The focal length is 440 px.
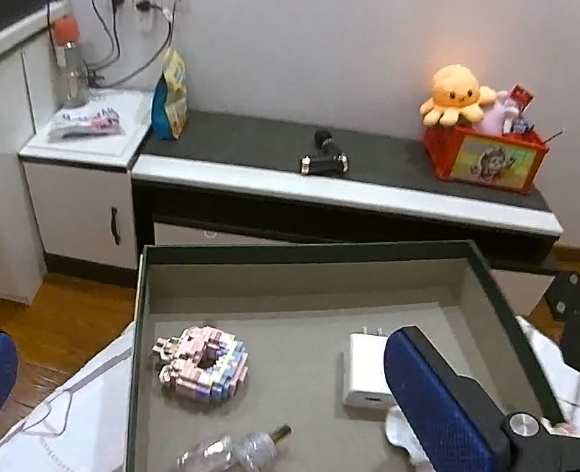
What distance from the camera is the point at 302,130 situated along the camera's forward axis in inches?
49.82

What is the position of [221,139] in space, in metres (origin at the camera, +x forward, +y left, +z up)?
(1.159, 0.181, 0.258)

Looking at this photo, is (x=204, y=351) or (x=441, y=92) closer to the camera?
(x=204, y=351)

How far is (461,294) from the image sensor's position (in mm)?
385

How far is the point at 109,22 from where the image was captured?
1083 mm

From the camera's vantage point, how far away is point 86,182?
99.8 cm

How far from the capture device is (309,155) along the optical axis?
1.15 meters

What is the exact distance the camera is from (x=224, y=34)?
1.14 metres

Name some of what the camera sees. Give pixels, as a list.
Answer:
- clear glass bottle (224, 464)

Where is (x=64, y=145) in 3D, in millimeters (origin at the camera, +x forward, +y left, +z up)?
(981, 554, 222)

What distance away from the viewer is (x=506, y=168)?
115.8 cm

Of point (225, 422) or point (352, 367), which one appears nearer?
point (225, 422)

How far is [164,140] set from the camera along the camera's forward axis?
111.5cm

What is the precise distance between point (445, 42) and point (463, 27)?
0.07m

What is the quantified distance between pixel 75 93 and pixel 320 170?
2.348 ft

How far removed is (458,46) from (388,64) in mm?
228

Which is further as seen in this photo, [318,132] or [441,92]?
[318,132]

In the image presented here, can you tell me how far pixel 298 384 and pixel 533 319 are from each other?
138.9cm
